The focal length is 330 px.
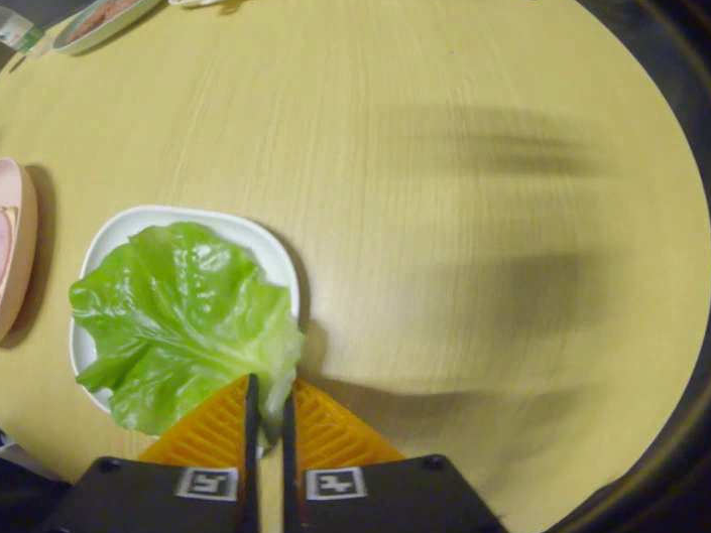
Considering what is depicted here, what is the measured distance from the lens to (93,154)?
18.2 cm

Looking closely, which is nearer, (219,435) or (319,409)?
(219,435)

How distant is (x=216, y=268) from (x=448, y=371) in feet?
0.406

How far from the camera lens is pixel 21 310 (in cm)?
16.0

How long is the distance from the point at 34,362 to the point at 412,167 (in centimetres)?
30.8

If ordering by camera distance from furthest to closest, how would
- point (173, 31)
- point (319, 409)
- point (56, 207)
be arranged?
point (173, 31)
point (56, 207)
point (319, 409)

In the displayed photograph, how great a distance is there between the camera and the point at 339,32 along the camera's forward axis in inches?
7.47

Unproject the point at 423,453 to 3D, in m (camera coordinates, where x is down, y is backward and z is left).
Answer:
(0.106, -0.139, -0.040)

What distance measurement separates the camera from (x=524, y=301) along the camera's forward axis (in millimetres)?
151

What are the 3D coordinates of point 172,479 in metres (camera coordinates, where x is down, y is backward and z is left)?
(0.063, -0.057, 0.040)

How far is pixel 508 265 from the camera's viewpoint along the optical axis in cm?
15.5

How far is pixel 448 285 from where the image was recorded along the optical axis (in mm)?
154

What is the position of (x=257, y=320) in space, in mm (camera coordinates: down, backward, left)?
(29, -143, 43)

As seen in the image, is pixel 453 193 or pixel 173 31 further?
pixel 173 31

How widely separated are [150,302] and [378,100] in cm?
18.3

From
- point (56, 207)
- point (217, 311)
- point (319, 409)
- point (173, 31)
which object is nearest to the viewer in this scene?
point (319, 409)

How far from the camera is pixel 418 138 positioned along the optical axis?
16.9 cm

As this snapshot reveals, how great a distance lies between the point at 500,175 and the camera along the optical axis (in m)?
0.163

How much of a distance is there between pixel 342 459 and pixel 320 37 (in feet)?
0.925

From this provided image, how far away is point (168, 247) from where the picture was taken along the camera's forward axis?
0.146m

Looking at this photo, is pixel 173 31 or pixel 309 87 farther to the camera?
pixel 173 31

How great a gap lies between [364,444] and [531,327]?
0.106m

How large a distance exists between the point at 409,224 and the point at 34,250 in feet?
0.862
